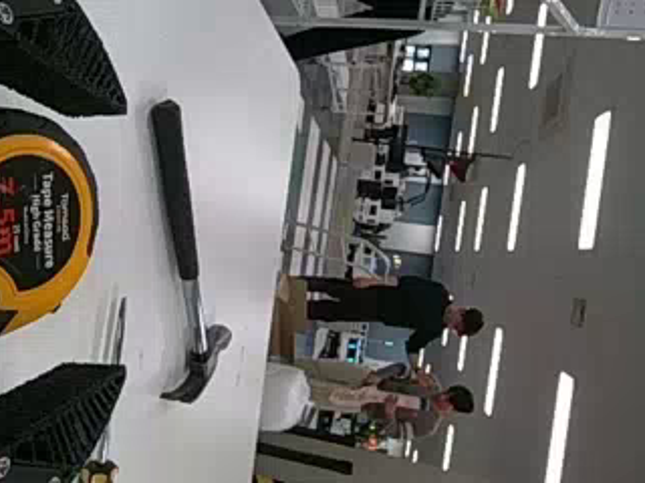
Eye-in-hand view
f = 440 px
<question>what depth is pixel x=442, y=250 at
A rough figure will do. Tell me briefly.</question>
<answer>I'd say 11.2 m.</answer>
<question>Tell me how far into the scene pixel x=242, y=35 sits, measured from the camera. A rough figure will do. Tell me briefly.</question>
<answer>Pixel x=242, y=35 sits about 0.4 m away.</answer>
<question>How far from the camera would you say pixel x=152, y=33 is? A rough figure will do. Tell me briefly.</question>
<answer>Looks like 0.3 m.</answer>
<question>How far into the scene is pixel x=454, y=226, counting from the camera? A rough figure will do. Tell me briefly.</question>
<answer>Roughly 11.0 m from the viewpoint.</answer>
